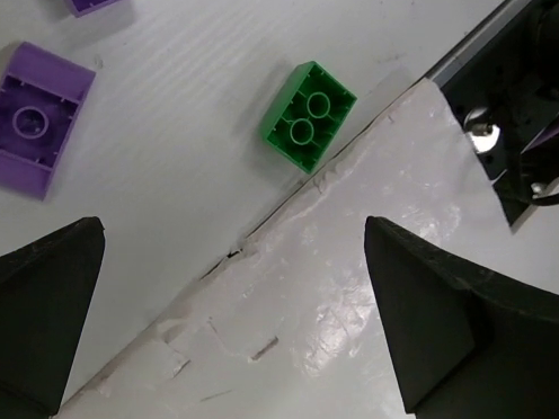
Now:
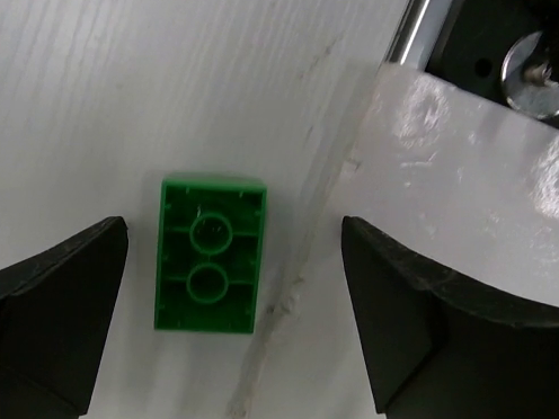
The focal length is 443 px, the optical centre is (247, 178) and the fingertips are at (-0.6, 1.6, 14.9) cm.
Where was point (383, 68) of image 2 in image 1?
[424, 80]
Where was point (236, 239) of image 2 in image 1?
[327, 116]
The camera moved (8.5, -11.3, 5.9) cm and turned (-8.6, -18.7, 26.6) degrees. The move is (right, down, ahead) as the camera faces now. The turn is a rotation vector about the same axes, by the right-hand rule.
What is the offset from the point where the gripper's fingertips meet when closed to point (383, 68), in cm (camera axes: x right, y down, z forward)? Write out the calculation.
In image 1: (424, 80)
Lens distortion: small
Corrected for the turn = (424, 80) rotated by (8.6, 18.7, -26.6) degrees = (534, -147)
Disparity in y = -147 - 68 = -215 px
Pixels from centre = -147 - 178 = -325 px
Depth = (focal length * move down - pixels from centre * move ahead) / disparity = (443 * (-11.3) - (-325) * 5.9) / (-215) = (-5005.9 - (-1917.5)) / (-215) = -3088.4 / (-215) = 14.4 cm
Right of the camera = (x - centre x) * depth / focal length = (383 - 247) * 14.4 / 443 = 4.4 cm
Down from the camera = (y - centre y) * depth / focal length = (68 - 178) * 14.4 / 443 = -3.6 cm
Offset = (right, down, depth) - fingertips = (4.4, -3.6, 14.4) - (-0.6, 1.6, 14.9) = (5.0, -5.2, -0.5) cm
Between the fingers? no
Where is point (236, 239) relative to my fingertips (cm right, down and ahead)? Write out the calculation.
In image 1: (327, 116)
Lens distortion: small
Corrected for the turn = (327, 116) rotated by (8.6, 18.7, -26.6) degrees = (432, -34)
Disparity in y = -34 - 239 = -273 px
Pixels from centre = -34 - 178 = -212 px
Depth = (focal length * move down - pixels from centre * move ahead) / disparity = (443 * (-11.3) - (-212) * 5.9) / (-273) = (-5005.9 - (-1250.8)) / (-273) = -3755.1 / (-273) = 13.8 cm
Right of the camera = (x - centre x) * depth / focal length = (236 - 247) * 13.8 / 443 = -0.3 cm
Down from the camera = (y - centre y) * depth / focal length = (239 - 178) * 13.8 / 443 = 1.9 cm
Offset = (right, down, depth) - fingertips = (-0.3, 1.9, 13.8) - (-0.6, 1.6, 14.9) = (0.3, 0.3, -1.1) cm
Between the fingers? yes
